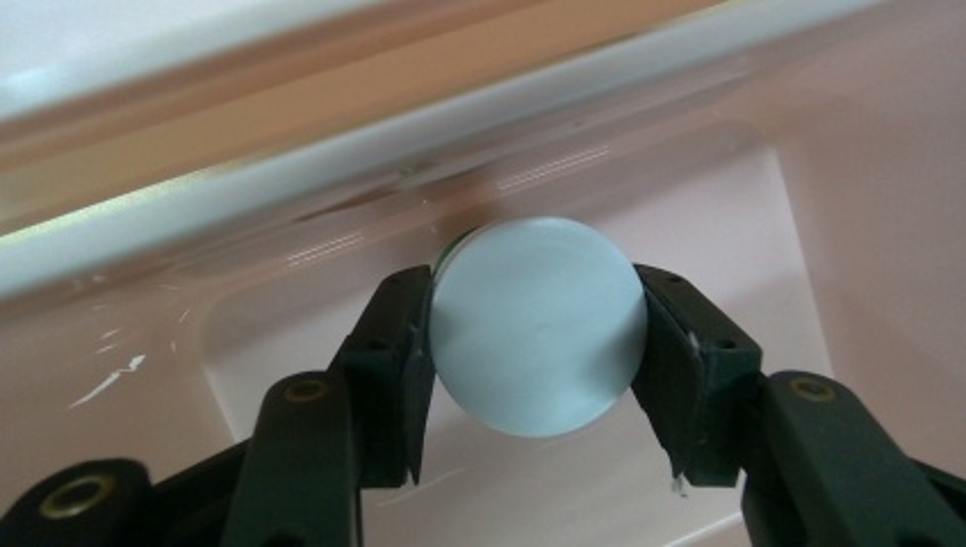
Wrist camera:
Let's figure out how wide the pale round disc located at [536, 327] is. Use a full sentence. The estimated width of the pale round disc located at [536, 327] is 39 mm.
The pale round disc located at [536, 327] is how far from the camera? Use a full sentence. The pale round disc located at [536, 327] sits 89 mm from the camera.
